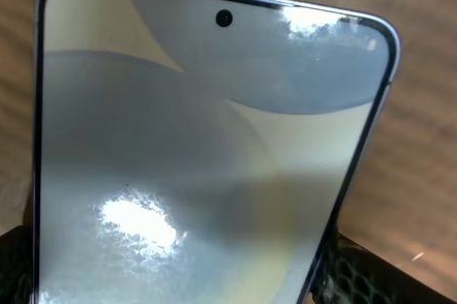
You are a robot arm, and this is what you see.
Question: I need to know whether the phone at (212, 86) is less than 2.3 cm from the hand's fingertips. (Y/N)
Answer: N.

